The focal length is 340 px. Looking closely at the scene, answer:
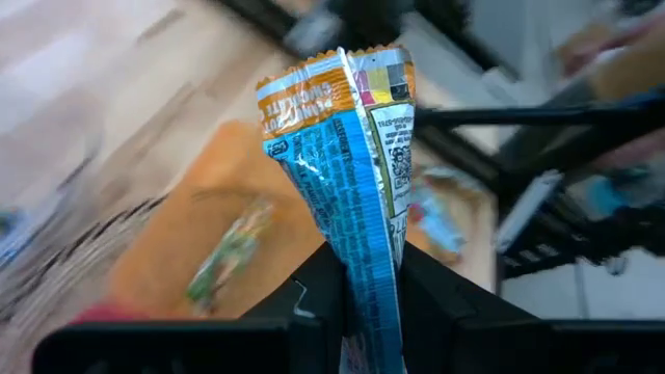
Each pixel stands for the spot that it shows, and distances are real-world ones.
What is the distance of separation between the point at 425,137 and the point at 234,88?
305mm

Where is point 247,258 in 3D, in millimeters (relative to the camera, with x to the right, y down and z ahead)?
(-82, 63, 316)

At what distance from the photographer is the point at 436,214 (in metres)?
0.466

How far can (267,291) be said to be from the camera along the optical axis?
0.333m

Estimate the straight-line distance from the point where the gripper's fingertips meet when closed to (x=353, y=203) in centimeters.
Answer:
3.6

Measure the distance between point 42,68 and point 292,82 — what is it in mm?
381

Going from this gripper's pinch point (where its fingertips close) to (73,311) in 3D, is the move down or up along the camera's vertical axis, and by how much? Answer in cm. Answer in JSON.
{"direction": "down", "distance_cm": 7.4}

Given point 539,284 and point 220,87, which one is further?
point 539,284

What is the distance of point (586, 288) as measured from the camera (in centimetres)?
205.5

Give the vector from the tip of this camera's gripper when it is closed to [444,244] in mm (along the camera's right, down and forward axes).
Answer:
(137, 54, 344)

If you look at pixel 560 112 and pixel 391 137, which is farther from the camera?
pixel 560 112

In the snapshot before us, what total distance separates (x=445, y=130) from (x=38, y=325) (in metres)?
0.564

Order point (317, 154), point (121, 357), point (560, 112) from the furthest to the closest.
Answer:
point (560, 112) > point (317, 154) > point (121, 357)

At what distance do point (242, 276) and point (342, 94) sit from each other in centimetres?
28.6

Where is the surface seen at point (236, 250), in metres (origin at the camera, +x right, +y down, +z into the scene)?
(-0.091, 0.056, 0.311)

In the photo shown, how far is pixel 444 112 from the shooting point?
509 millimetres

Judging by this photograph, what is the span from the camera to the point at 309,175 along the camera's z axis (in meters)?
0.081

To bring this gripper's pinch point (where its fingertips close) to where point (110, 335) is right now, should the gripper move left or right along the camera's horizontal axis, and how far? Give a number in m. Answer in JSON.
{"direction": "left", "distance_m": 0.033}

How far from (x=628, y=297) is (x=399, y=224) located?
2.931m

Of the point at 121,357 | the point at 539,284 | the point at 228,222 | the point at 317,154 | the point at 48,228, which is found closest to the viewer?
the point at 121,357

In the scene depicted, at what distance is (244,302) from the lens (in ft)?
1.043

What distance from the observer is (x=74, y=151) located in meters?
0.308

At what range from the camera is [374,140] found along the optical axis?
79 mm

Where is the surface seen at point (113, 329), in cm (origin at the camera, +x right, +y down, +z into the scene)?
(-2.3, 1.5, 3.5)

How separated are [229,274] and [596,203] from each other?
2.319 feet

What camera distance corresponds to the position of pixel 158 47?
1.308 ft
